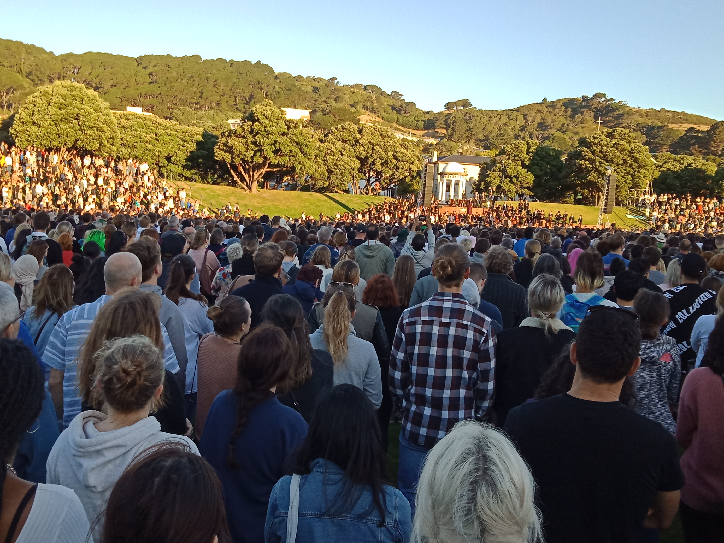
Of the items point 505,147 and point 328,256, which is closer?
point 328,256

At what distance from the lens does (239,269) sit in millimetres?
7543

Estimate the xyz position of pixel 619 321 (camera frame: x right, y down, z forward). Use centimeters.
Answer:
(98, 19, 263)

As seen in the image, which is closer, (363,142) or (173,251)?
(173,251)

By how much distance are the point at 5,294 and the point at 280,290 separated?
267 centimetres

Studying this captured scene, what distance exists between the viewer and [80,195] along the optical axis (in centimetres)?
2878

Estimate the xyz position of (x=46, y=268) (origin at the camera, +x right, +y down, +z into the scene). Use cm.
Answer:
(-310, -3, 637)

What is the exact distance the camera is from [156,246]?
4718 millimetres

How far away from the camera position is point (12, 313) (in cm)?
311

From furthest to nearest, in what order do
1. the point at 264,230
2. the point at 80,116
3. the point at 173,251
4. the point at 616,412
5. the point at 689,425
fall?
1. the point at 80,116
2. the point at 264,230
3. the point at 173,251
4. the point at 689,425
5. the point at 616,412

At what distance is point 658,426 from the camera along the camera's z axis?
2.51 meters

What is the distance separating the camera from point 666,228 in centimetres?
4236

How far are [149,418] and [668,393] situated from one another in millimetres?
3302

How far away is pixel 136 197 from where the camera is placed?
107ft

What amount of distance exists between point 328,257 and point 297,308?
349 cm

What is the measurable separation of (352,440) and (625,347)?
1.14 m

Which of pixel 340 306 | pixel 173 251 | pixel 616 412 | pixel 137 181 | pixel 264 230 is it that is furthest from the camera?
pixel 137 181

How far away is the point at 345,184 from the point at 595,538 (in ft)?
178

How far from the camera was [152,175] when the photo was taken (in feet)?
124

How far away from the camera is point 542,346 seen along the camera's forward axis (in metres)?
4.03

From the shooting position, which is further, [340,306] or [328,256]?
[328,256]

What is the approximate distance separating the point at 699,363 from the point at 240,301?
3.09 metres

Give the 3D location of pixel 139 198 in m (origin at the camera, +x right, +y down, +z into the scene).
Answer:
(-11.06, -3.61, 32.44)
